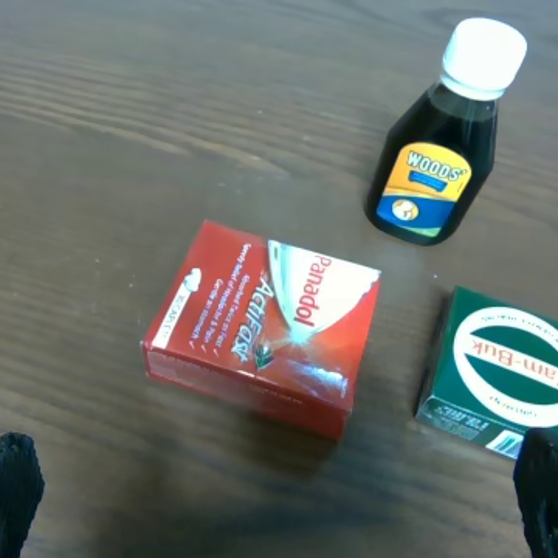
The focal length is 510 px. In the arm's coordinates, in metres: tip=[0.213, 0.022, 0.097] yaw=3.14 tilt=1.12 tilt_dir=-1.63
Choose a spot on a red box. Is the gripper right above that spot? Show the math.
Red box: pixel (262, 326)
Where the gripper would land: (229, 556)
Offset right in the picture ≈ 0.008 m
Offset up in the picture ≈ 0.080 m
Picture right, in the arm's axes = (cos(yaw), sin(yaw)) = (cos(3.14), sin(3.14)) = (-1.000, 0.002)
Picture up, in the arm's axes = (-sin(yaw), cos(yaw)) = (-0.002, -1.000)
Move = offset right × picture right + offset up × picture up = 0.008 × (-1.000, 0.002) + 0.080 × (-0.002, -1.000) = (-0.008, -0.080) m
Goal = tip + move = (0.213, 0.022) + (-0.008, -0.080) = (0.205, -0.058) m
Distance to move = √((-0.008)² + (-0.080)²) = 0.080 m
Lined up (within 0.02 m)? 0.080 ≥ 0.02, so no
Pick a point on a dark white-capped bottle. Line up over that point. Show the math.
Dark white-capped bottle: pixel (445, 140)
Where the gripper would land: (229, 556)
Offset right in the picture ≈ 0.087 m
Offset up in the picture ≈ 0.160 m
Picture right, in the arm's axes = (cos(yaw), sin(yaw)) = (cos(3.14), sin(3.14)) = (-1.000, 0.002)
Picture up, in the arm's axes = (-sin(yaw), cos(yaw)) = (-0.002, -1.000)
Move = offset right × picture right + offset up × picture up = 0.087 × (-1.000, 0.002) + 0.160 × (-0.002, -1.000) = (-0.087, -0.160) m
Goal = tip + move = (0.213, 0.022) + (-0.087, -0.160) = (0.126, -0.138) m
Distance to move = √((-0.087)² + (-0.160)²) = 0.182 m
Lined up before the move (within 0.02 m)? 0.182 ≥ 0.02, so no
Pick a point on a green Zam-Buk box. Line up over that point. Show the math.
Green Zam-Buk box: pixel (510, 365)
Where the gripper would land: (229, 556)
Offset right in the picture ≈ 0.114 m
Offset up in the picture ≈ 0.070 m
Picture right, in the arm's axes = (cos(yaw), sin(yaw)) = (cos(3.14), sin(3.14)) = (-1.000, 0.002)
Picture up, in the arm's axes = (-sin(yaw), cos(yaw)) = (-0.002, -1.000)
Move = offset right × picture right + offset up × picture up = 0.114 × (-1.000, 0.002) + 0.070 × (-0.002, -1.000) = (-0.114, -0.070) m
Goal = tip + move = (0.213, 0.022) + (-0.114, -0.070) = (0.099, -0.048) m
Distance to move = √((-0.114)² + (-0.070)²) = 0.134 m
Lined up before the move (within 0.02 m)? 0.134 ≥ 0.02, so no
